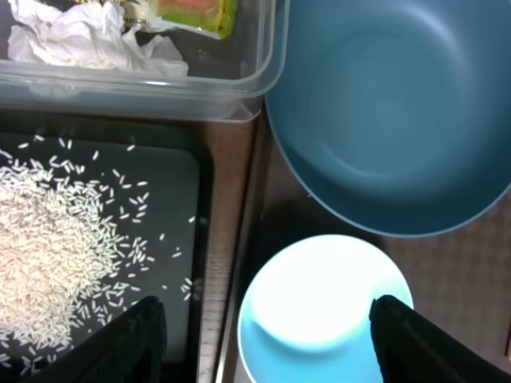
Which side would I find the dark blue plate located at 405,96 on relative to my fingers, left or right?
right
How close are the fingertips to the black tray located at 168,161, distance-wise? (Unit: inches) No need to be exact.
approx. 7 inches
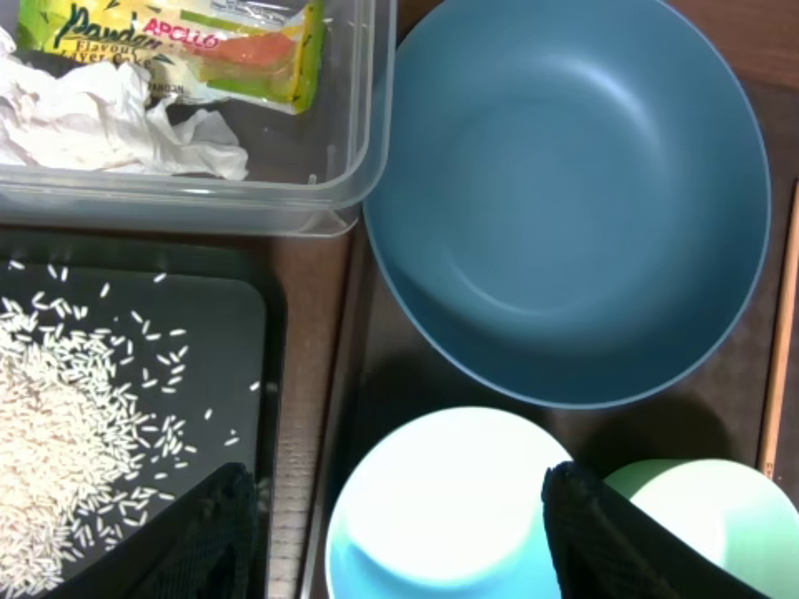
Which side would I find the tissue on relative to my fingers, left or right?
left
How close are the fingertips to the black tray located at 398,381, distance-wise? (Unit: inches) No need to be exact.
approx. 7 inches
